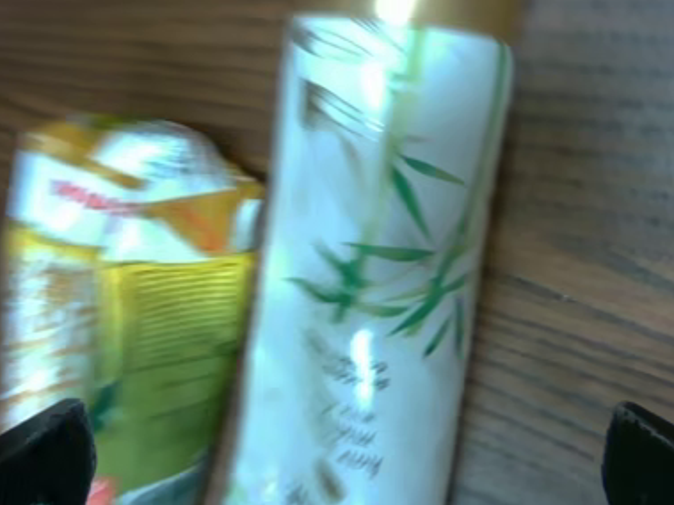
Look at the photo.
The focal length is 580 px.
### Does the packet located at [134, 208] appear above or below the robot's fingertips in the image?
above

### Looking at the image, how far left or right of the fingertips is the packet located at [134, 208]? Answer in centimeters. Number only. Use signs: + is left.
5.3

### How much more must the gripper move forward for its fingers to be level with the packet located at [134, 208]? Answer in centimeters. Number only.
6.1

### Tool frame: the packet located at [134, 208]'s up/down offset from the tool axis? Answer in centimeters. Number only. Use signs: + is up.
1.4

